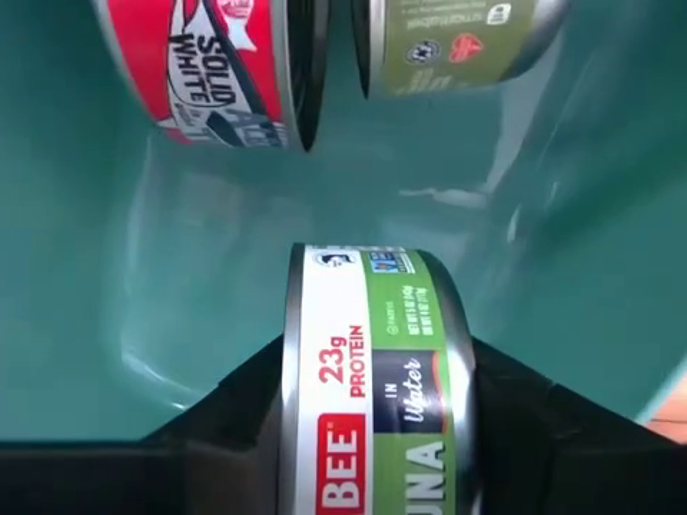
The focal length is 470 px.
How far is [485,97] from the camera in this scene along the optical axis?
0.17m

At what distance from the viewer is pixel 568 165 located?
6.74 inches

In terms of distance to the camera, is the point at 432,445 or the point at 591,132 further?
the point at 591,132

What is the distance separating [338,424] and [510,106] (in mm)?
138

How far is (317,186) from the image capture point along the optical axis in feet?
0.58

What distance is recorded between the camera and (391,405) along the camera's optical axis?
71 millimetres

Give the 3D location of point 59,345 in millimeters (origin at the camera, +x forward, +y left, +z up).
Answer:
(172, 108, -33)

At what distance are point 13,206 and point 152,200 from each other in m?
0.05

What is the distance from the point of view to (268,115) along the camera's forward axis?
10.5cm

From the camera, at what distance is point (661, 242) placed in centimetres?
12.5

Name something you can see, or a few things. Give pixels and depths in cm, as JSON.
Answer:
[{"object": "tuna can", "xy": [369, 375], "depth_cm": 7.3}]

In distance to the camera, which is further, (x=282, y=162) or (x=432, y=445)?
(x=282, y=162)

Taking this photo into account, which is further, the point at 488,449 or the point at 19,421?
the point at 19,421

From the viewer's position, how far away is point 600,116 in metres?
0.16

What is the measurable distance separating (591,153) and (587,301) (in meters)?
0.05

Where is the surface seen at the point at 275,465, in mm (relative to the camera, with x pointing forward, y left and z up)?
(70, 10, -32)

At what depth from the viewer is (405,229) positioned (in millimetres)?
185

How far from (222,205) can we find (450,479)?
0.461 ft
